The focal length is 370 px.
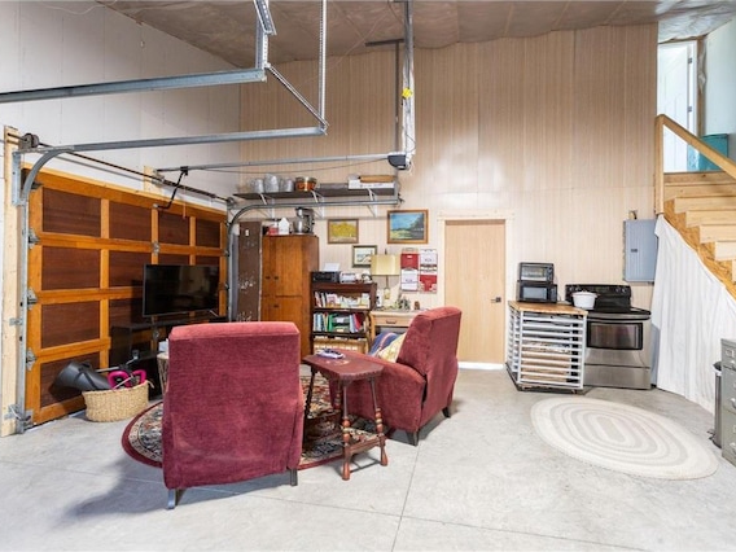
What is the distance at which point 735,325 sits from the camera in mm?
3461

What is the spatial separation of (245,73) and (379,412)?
231 centimetres

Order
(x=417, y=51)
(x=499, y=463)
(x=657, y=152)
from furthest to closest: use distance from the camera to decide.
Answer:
(x=417, y=51) > (x=657, y=152) > (x=499, y=463)

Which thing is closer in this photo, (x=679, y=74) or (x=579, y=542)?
(x=579, y=542)

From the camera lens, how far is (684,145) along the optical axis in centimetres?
587

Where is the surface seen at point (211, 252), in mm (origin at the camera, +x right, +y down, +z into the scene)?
(-2260, -349, 5472)

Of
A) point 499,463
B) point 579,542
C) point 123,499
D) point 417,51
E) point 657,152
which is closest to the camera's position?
point 579,542

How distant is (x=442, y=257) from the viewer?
213 inches

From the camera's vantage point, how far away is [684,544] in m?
1.83

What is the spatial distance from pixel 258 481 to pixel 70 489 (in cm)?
113

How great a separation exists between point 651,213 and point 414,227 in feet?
10.2

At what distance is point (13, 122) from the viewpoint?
10.4 feet

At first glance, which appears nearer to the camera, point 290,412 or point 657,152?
point 290,412

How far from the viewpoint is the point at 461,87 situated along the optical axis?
5.40m

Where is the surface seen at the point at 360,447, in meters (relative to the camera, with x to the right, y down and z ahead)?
(-0.05, 1.17, 2.56)

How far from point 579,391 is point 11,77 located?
6168mm

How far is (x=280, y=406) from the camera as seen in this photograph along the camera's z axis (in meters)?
2.24

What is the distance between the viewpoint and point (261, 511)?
6.94 feet

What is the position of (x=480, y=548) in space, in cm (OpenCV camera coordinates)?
(55, 133, 181)

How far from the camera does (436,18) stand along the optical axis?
186 inches

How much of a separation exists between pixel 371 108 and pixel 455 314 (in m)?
3.92

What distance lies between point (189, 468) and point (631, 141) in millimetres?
6019

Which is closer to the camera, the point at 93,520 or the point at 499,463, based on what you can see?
the point at 93,520
